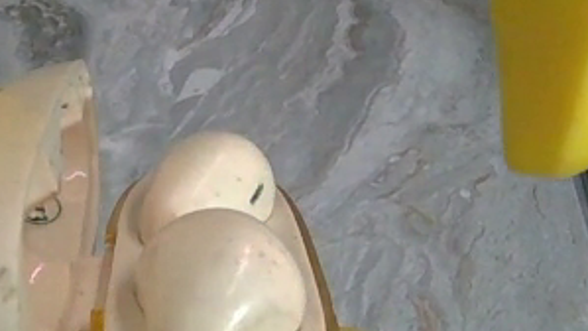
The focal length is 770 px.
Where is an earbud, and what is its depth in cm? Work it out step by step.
Position in the image: (221, 288)
Edges: (144, 310), (303, 287)
Size in pixels = √((303 - 144)² + (310 - 287)²) = 161 px
Real size ≈ 1.4 cm
Distance from the camera = focal length · real size / size in pixels = 770 · 1.4 / 161 = 6.7 cm
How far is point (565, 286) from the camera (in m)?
0.348
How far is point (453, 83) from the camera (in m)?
0.452
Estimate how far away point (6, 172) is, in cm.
6.3
